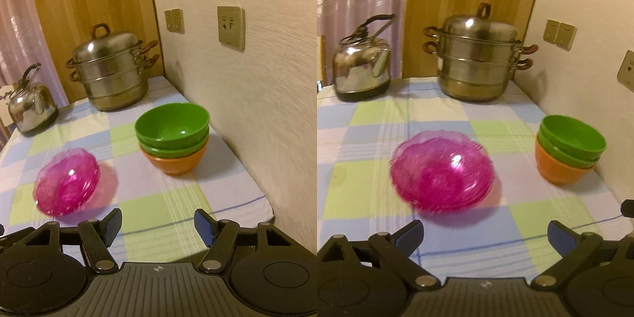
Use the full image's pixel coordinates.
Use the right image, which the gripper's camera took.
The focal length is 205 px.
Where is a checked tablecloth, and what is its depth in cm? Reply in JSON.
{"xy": [354, 152], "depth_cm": 39.5}
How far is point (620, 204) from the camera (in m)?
0.428
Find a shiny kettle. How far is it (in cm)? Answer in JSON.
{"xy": [361, 71], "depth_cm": 48.9}
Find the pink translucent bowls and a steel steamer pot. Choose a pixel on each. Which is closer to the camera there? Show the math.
Pink translucent bowls: pixel (442, 172), depth ≈ 38.3 cm
Steel steamer pot: pixel (477, 60), depth ≈ 52.8 cm
Compare the depths: 38.3 < 52.8
Answer: pink translucent bowls
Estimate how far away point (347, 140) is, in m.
0.417
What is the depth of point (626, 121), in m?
0.392
